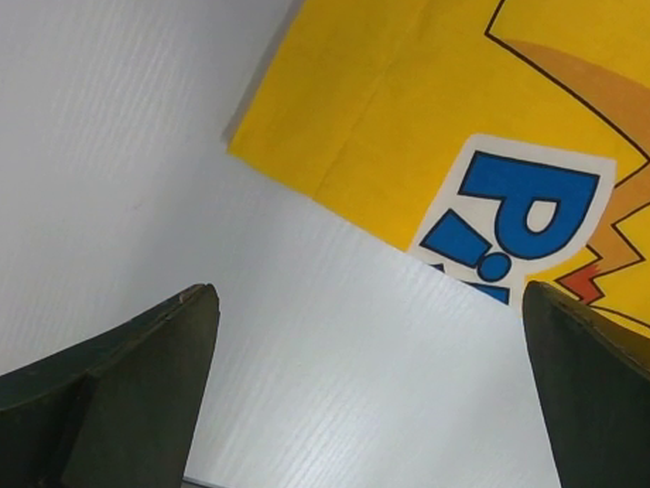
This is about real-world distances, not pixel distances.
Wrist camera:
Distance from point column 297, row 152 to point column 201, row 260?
Measured in 3D, the distance from point column 201, row 260 to point column 297, row 152 is 2.9 inches.
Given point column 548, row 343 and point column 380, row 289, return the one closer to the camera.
In this photo, of point column 548, row 343 and point column 380, row 289, the one closer to the camera is point column 548, row 343.
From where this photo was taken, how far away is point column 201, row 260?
The distance from the camera to point column 201, row 260 comes out to 10.9 inches.
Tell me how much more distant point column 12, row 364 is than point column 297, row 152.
Point column 12, row 364 sits deeper in the scene than point column 297, row 152, by 2.2 inches.
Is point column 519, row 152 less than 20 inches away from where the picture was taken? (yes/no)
Yes
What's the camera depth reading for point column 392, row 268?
Point column 392, row 268 is at a depth of 10.9 inches.
